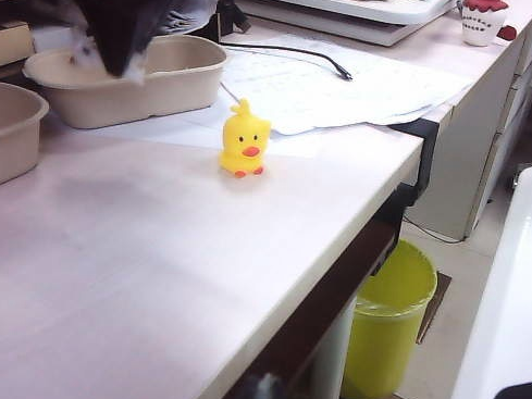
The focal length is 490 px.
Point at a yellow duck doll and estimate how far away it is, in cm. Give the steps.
Location: (245, 131)
Endpoints: (238, 176), (250, 110)
Span in pixels = √((250 − 238)² + (176 − 110)²) = 67 px
Actual span ≈ 5.5 cm
Depth = focal length × actual span ÷ span in pixels = 490 × 5.5 ÷ 67 = 40.2 cm
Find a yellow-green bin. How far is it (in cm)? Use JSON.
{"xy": [381, 331], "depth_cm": 92.9}
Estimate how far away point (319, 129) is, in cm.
49.0
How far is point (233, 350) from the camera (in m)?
0.26
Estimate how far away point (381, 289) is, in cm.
107.5
